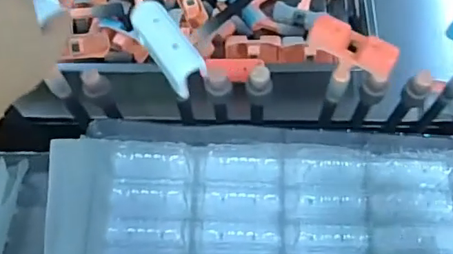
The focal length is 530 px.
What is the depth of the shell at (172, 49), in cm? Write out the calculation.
Edges: (131, 12), (189, 96)
Physical span: about 8.4 cm
Span in pixels = sqrt((189 - 131)^2 + (96 - 12)^2) = 102 px
Depth = focal length * physical span / span in pixels = 530 * 8.4 / 102 = 43.6 cm
